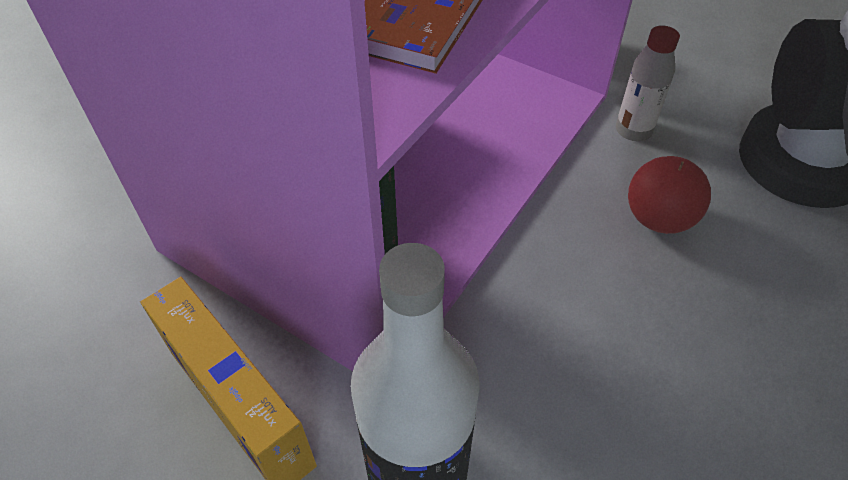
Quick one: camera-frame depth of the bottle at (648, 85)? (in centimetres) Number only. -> 72.8
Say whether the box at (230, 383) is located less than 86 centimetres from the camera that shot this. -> Yes
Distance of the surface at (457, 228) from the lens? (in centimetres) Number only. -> 69.8
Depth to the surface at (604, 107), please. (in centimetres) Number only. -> 82.7
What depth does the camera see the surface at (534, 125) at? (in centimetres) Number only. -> 79.3
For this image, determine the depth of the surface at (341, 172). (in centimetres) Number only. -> 39.0
